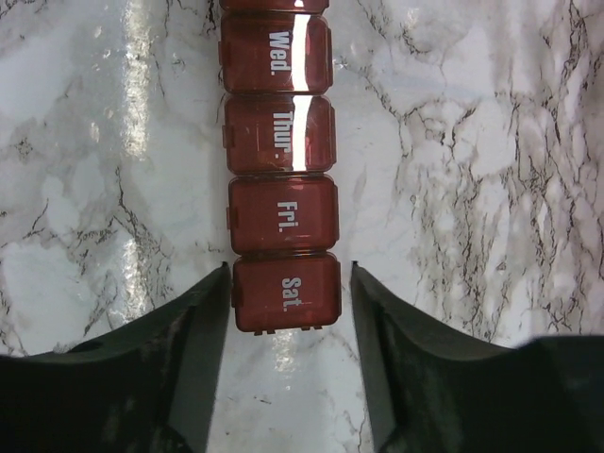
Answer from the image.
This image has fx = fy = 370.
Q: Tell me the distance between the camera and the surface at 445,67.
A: Roughly 20.2cm
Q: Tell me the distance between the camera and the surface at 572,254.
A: Roughly 22.6cm
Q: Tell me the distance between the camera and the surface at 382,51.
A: Roughly 19.5cm
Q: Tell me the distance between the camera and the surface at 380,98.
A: Roughly 19.7cm
